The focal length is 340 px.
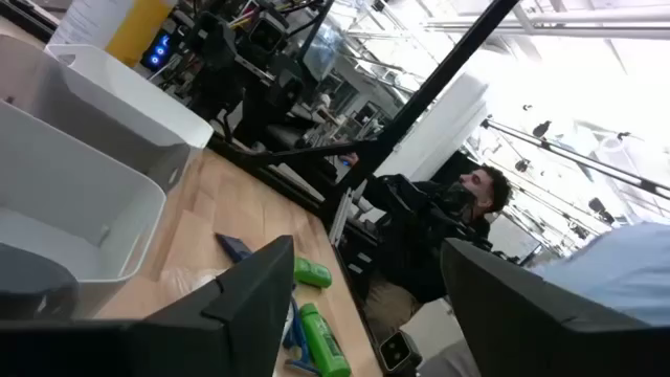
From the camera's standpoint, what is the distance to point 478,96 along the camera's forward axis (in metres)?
4.040

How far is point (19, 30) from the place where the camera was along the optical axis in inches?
23.27

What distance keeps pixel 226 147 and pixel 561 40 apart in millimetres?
4358

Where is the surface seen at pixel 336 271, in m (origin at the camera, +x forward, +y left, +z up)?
(0.721, 0.003, -0.169)

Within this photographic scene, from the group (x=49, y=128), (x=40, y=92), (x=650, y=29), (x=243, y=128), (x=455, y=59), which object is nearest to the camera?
(x=49, y=128)

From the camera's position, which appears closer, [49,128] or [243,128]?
[49,128]

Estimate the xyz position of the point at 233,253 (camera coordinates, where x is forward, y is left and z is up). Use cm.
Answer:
(49.9, 15.3, -9.1)

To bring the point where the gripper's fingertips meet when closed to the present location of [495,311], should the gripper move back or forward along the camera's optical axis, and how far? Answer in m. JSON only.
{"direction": "back", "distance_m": 0.033}

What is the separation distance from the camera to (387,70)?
14.848 ft

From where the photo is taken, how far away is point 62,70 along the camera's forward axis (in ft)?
1.308

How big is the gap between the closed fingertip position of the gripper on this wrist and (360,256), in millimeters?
852

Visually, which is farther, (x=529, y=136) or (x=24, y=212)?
(x=529, y=136)

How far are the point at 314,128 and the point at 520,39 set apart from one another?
3997 millimetres

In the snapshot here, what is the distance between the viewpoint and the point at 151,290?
358mm

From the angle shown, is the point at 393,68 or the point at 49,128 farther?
the point at 393,68

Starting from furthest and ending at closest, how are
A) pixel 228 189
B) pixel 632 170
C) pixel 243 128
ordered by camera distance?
pixel 632 170 → pixel 243 128 → pixel 228 189

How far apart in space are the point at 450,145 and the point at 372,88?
124.7 centimetres

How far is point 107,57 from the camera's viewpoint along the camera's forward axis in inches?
20.93

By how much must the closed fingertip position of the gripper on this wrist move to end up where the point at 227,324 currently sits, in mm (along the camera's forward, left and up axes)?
(-51, 29, -4)

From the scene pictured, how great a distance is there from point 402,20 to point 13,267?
5.005 metres

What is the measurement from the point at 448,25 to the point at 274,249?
5001mm

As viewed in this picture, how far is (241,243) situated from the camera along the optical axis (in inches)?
20.88

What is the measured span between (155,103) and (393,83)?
4253 mm

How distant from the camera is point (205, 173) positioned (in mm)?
667

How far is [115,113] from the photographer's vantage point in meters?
0.436

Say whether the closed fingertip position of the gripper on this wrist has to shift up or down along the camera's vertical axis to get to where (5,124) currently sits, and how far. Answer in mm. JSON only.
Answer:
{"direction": "up", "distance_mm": 75}

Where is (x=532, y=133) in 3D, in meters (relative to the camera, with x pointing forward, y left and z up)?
(4.359, -2.518, 0.760)
